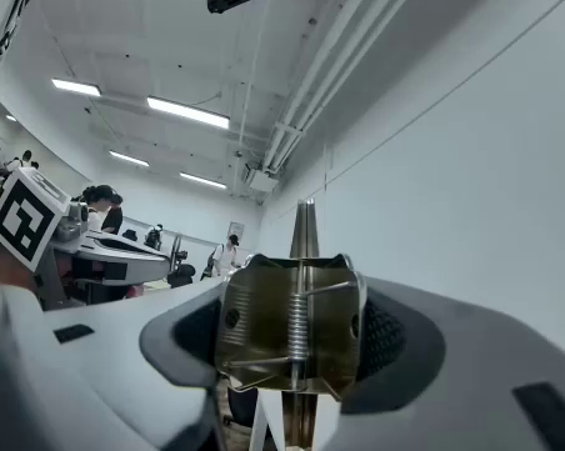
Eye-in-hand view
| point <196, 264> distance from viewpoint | 5.79 meters |
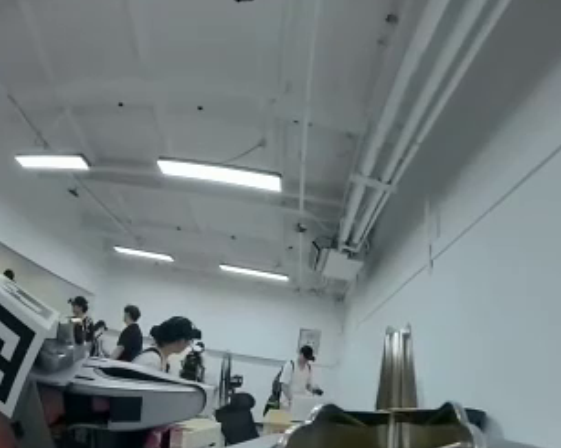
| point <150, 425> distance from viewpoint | 0.18 meters |
